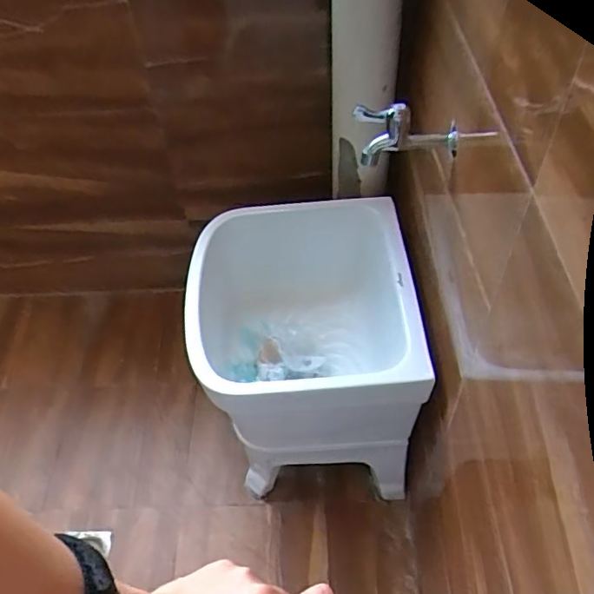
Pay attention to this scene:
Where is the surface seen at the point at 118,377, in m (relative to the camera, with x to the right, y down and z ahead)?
(-0.447, 0.201, 1.381)

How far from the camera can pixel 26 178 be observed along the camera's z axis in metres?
1.25

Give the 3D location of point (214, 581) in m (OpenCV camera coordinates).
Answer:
(-0.048, 0.165, 0.319)

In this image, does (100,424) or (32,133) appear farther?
(100,424)

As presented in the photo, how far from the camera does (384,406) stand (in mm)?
858

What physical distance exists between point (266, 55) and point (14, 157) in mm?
599

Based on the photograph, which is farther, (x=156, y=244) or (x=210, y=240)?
(x=156, y=244)

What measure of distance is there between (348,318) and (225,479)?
0.45 meters

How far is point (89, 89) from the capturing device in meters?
1.10

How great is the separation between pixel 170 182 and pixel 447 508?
0.94 meters

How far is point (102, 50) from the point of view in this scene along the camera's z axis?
1145 millimetres

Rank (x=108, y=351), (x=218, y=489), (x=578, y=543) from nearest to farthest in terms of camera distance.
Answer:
(x=578, y=543), (x=218, y=489), (x=108, y=351)

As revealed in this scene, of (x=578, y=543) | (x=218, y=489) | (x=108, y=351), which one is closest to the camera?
(x=578, y=543)

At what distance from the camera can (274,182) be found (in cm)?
132.5

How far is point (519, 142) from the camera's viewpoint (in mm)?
739

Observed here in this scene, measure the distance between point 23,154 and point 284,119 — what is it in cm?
58.3

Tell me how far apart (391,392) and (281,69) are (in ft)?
2.38

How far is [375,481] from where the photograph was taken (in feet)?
3.74

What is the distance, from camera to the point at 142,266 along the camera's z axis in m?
1.50

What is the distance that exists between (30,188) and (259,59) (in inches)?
24.17

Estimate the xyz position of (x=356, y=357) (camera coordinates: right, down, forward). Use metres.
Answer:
(0.117, 0.118, 1.080)

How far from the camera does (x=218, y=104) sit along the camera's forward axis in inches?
45.71

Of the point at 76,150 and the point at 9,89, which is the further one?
the point at 76,150
